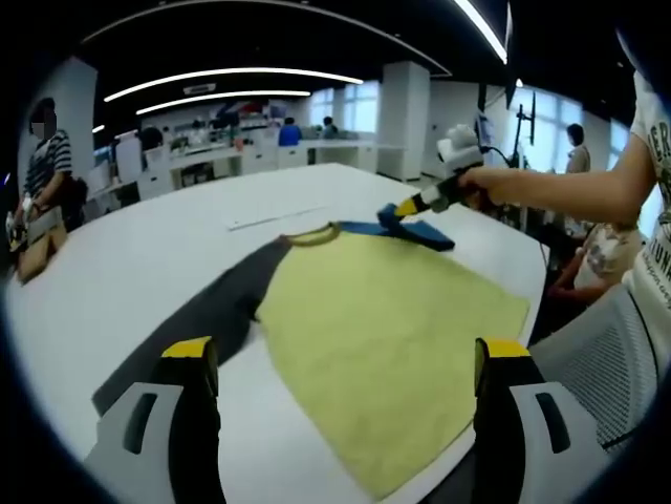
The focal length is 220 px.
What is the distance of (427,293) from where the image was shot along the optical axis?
317mm

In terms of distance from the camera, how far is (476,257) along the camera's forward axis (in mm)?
417

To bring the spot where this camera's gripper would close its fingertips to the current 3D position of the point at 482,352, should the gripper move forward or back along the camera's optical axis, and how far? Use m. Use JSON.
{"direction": "back", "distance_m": 0.043}

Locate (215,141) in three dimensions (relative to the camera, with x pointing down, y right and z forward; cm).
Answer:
(-266.9, -326.0, 446.2)

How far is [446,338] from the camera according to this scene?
24.2 cm

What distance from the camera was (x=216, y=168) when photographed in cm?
396.2

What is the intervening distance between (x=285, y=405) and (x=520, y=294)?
0.41m

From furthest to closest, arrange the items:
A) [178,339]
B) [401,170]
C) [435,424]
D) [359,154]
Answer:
[401,170], [359,154], [178,339], [435,424]

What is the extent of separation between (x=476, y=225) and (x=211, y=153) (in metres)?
2.75

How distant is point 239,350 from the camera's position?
215 mm

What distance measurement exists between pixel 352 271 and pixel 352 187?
1.702 ft

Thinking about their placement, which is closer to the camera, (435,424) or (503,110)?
(435,424)

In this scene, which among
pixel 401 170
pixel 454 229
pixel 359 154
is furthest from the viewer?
pixel 401 170

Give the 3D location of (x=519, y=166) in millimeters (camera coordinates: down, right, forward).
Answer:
(-669, 1446, 1331)

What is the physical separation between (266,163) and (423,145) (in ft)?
11.22

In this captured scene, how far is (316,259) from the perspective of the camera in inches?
14.88

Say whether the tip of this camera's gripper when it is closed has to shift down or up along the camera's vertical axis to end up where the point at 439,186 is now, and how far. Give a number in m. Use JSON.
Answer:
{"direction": "up", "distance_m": 0.148}

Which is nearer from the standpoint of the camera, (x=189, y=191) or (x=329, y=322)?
(x=329, y=322)

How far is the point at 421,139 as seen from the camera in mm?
4083

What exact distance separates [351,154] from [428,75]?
2.93 metres

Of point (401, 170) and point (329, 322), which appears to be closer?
point (329, 322)

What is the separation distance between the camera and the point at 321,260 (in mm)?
376

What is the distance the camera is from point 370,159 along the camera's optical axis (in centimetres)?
310.7

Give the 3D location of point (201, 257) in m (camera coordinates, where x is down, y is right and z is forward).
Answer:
(0.020, -0.276, 0.367)

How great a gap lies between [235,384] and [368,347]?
0.15 m

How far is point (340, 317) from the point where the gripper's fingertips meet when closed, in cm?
15.1

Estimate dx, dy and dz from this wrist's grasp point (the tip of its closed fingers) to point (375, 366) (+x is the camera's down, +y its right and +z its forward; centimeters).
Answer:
(7.6, 3.5, 8.6)
